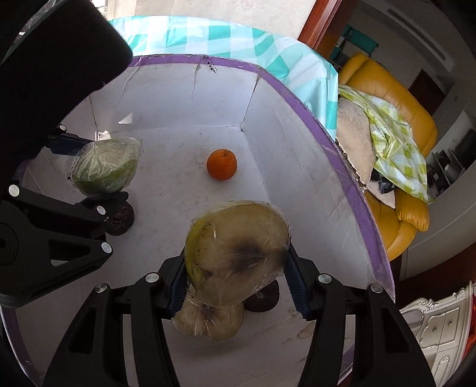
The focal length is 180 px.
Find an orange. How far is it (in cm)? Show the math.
Pixel: (222, 165)
Endpoints: (221, 148), (221, 180)
Span in the image = 180 - 148 = 32 px
Real span ≈ 3.8 cm
Depth = focal length · real span / span in the image = 180 · 3.8 / 32 = 21.4 cm
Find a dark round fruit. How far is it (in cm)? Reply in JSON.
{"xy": [119, 219], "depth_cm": 14.8}
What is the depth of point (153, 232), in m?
0.175
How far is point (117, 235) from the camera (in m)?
0.150
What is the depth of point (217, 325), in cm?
12.2
